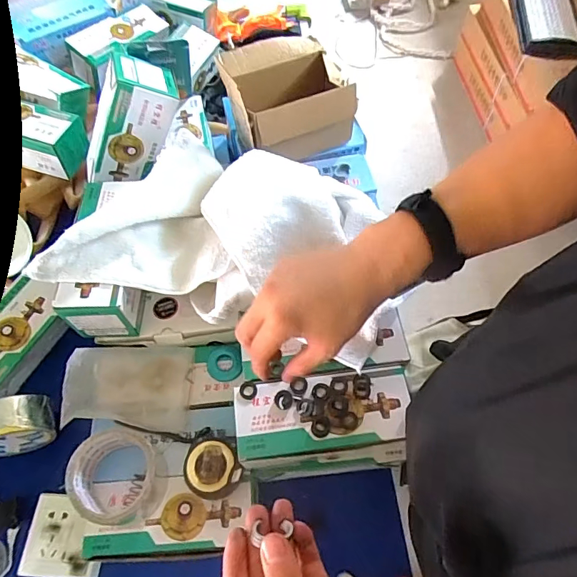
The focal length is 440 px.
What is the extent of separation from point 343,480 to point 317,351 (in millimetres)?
283

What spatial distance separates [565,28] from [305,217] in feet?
5.718

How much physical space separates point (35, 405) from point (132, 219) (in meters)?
0.270

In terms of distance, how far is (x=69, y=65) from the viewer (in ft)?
2.821

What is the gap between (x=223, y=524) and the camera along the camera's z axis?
1.538 feet

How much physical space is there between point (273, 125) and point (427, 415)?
0.377 m

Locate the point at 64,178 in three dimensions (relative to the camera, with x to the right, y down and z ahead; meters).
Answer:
(-0.376, -0.184, 0.739)

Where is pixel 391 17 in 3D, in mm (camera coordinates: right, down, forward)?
(558, -1465, 2381)

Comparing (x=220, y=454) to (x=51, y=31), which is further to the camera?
(x=51, y=31)

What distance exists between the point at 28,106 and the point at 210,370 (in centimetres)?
53.4

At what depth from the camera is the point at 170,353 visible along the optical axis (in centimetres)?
54.6

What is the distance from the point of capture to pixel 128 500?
474 mm

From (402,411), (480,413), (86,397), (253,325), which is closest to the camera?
(480,413)

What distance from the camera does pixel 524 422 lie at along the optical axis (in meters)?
0.258

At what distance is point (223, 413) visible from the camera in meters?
0.525

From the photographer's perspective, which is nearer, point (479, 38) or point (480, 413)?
point (480, 413)

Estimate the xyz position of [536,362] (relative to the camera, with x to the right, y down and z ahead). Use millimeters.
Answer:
(148, 44, 263)

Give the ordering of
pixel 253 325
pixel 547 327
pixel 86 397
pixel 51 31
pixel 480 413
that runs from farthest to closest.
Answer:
pixel 51 31 > pixel 86 397 > pixel 253 325 > pixel 480 413 > pixel 547 327

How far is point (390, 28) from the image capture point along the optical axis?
2.356 metres

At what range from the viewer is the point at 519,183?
33.1cm

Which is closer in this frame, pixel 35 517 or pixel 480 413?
pixel 480 413

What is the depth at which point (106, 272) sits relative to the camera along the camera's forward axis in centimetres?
48.6

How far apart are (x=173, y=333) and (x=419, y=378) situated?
0.306 m
